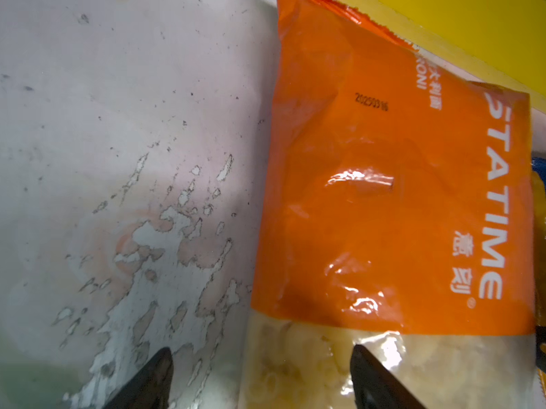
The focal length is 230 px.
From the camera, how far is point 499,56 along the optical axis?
225 millimetres

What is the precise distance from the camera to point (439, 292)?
0.113m

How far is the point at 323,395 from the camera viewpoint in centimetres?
9.4

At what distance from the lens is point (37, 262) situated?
9.2 cm

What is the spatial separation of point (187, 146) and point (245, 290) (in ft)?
0.260

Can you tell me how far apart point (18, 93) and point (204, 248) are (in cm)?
10.5

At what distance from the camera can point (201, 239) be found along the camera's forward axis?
0.387 feet

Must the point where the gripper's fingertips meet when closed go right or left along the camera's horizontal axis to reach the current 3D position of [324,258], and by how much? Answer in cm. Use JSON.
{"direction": "right", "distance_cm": 2.8}

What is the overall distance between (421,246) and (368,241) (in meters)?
0.030

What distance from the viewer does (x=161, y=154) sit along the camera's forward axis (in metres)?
0.118

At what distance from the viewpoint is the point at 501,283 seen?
4.86 inches

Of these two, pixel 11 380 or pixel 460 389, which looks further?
pixel 460 389

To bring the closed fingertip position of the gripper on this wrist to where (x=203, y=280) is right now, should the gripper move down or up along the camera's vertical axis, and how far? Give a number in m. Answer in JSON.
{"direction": "up", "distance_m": 0.021}

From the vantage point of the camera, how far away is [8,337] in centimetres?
8.4

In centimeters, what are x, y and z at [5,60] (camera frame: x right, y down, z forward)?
(-12.0, -6.0, 10.1)

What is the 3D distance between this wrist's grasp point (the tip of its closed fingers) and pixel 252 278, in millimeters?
40

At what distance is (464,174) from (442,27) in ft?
0.474

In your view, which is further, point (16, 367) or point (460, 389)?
point (460, 389)

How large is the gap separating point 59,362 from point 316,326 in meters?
0.110

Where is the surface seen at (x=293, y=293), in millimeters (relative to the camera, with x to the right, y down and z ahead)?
(8, 35, 95)

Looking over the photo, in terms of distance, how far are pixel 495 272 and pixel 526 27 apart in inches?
10.12

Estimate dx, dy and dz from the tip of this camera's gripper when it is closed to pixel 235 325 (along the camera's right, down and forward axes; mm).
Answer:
(-14, 2, 27)

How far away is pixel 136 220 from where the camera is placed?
4.28 inches

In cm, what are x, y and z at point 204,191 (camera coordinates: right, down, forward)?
(-3.8, -0.6, 12.3)
